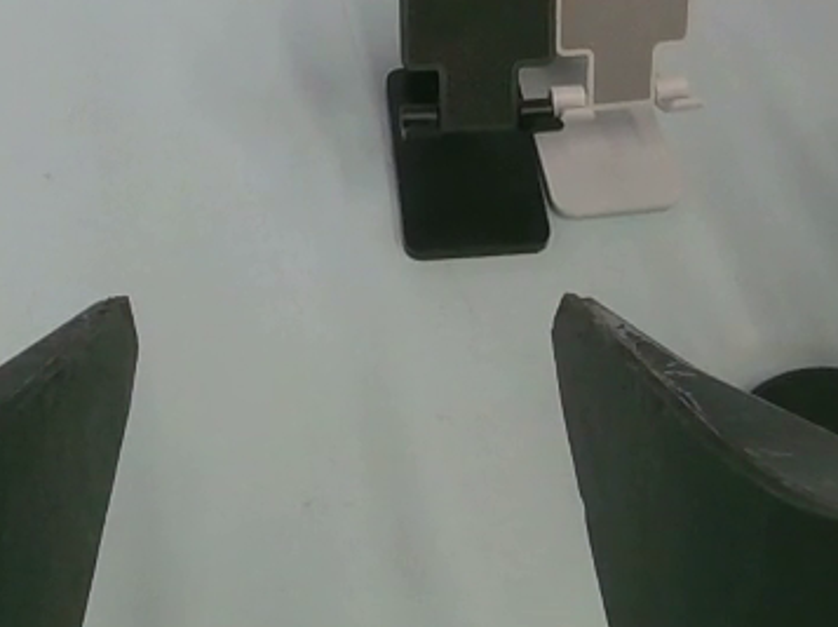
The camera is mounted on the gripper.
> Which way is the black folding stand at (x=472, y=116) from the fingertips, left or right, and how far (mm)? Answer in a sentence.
Laterally, the black folding stand at (x=472, y=116) lies away from the gripper tips by 54 mm right.
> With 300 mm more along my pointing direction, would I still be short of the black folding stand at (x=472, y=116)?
No.
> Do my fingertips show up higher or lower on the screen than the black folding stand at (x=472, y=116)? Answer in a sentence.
In the picture, the fingertips appear lower than the black folding stand at (x=472, y=116).
